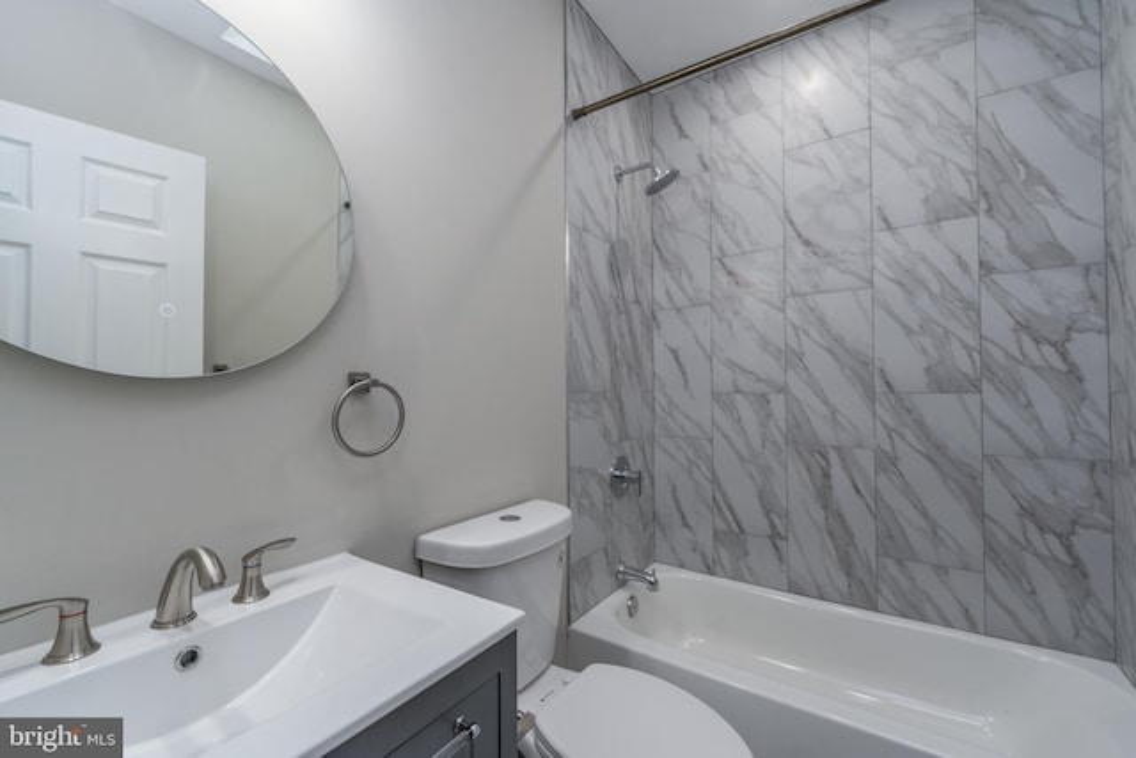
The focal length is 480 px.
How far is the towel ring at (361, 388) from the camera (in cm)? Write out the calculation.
Edge pixels: (366, 373), (366, 458)
Real size ≈ 18.0 cm
Apparent size = 458 - 373 = 85 px
Depth = focal length · real size / apparent size = 480 · 18.0 / 85 = 101.6 cm
